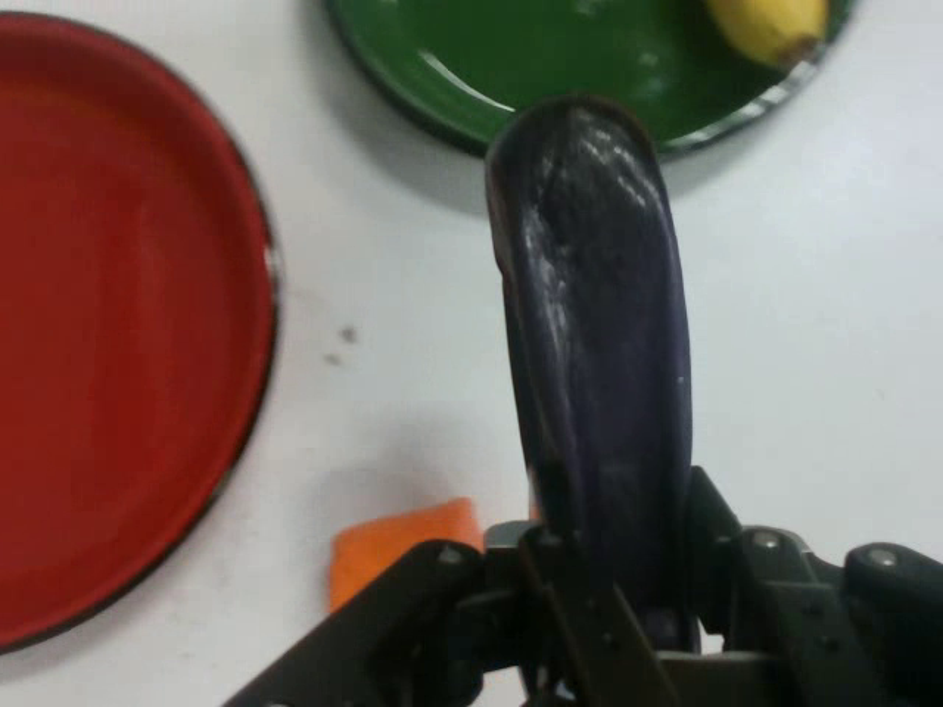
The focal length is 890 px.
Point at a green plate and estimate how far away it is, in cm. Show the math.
Location: (544, 65)
Endpoints: (372, 76), (809, 76)
Span in the image = 809 − 372 = 437 px
Actual span ≈ 16.7 cm
Distance from the camera = focal length × actual span ÷ span in the image = 890 × 16.7 ÷ 437 = 34.0 cm
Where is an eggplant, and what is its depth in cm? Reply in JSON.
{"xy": [597, 338], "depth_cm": 16.0}
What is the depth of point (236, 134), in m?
0.376
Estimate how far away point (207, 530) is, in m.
0.347
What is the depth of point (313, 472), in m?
0.351
